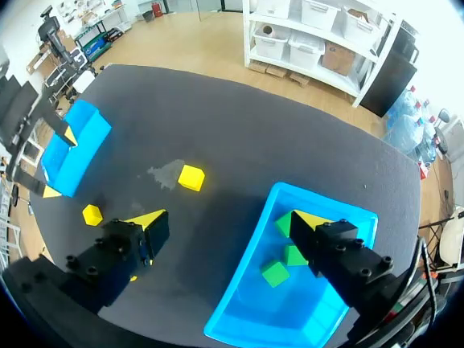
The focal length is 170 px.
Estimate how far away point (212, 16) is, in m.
2.239
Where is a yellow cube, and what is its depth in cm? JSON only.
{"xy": [191, 178], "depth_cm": 25.1}
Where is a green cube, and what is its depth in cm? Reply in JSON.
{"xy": [275, 273], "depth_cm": 17.9}
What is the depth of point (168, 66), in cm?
158.6
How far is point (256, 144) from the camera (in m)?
0.304
